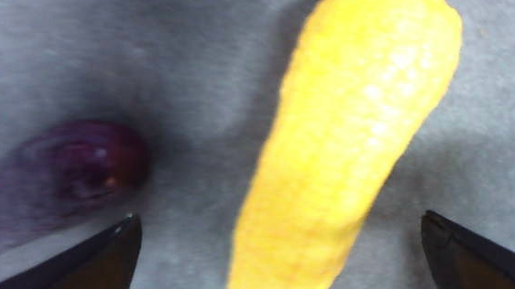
[request] distance gripper fingertips→the dark eggplant @ [70, 168]?
[reply] About 8.2 centimeters from the dark eggplant @ [70, 168].
